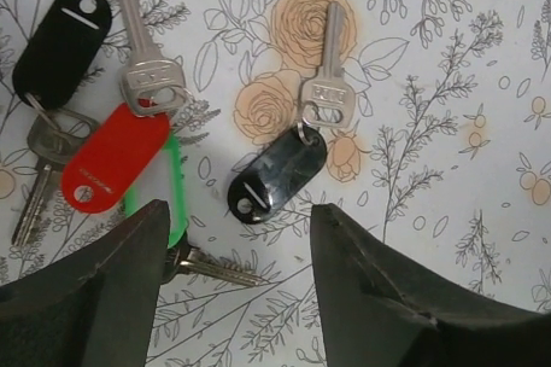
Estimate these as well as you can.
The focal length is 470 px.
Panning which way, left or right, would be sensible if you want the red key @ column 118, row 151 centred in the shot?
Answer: Left
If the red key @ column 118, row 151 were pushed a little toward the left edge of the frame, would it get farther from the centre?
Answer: Yes
